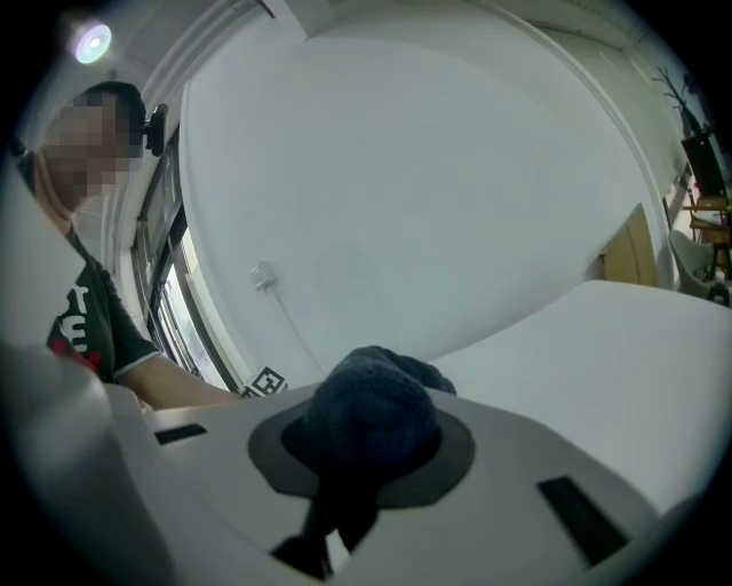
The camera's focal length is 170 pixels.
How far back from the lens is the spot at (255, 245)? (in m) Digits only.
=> 0.606
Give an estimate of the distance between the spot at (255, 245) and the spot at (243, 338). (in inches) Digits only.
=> 16.7
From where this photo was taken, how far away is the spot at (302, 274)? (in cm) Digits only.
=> 57.4
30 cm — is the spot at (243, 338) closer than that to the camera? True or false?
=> false
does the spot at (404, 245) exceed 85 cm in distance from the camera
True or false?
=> false
